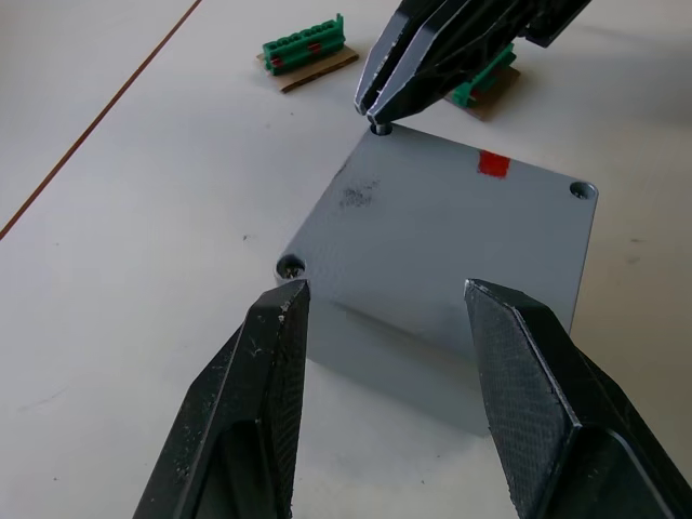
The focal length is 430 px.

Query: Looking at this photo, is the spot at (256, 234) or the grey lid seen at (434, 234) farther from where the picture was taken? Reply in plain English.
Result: Depth comparison of the spot at (256, 234) and the grey lid seen at (434, 234): the farther is the spot at (256, 234).
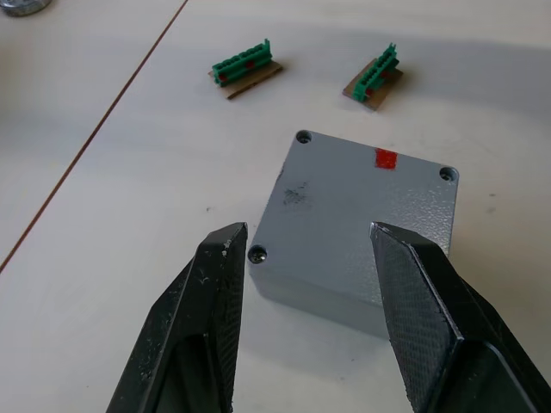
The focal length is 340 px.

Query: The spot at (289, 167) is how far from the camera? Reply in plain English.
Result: Looking through the camera, the spot at (289, 167) is about 0.153 meters away.
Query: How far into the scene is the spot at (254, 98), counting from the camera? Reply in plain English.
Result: The spot at (254, 98) has a depth from the camera of 0.246 meters.
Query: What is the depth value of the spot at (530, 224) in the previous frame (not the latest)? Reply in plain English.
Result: The spot at (530, 224) in the previous frame (not the latest) appears at a camera distance of 0.122 meters.
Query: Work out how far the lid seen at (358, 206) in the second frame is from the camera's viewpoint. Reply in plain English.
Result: The range from the camera to the lid seen at (358, 206) in the second frame is 0.144 meters.
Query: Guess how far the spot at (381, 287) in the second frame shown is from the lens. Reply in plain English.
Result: The spot at (381, 287) in the second frame shown has a depth from the camera of 0.094 meters.
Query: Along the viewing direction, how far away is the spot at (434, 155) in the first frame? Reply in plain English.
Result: The range from the camera to the spot at (434, 155) in the first frame is 0.136 meters.
